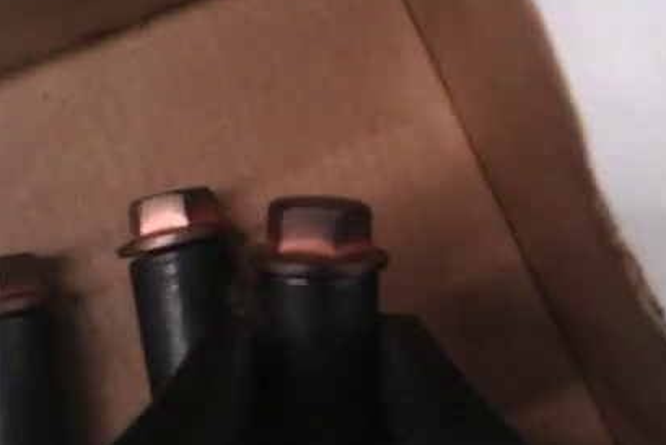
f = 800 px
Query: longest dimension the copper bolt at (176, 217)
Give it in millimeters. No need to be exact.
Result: 15mm
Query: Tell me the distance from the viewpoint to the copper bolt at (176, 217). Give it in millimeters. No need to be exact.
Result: 135mm
